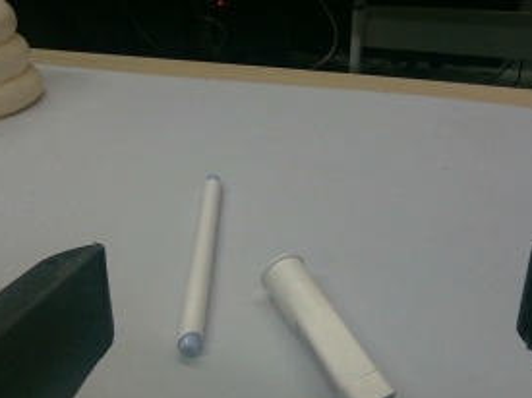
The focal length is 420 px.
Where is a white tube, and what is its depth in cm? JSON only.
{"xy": [364, 393], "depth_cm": 16.7}
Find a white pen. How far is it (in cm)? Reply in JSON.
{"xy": [194, 315], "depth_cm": 21.4}
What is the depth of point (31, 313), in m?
0.062
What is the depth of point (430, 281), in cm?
23.4
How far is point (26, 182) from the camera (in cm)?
33.5
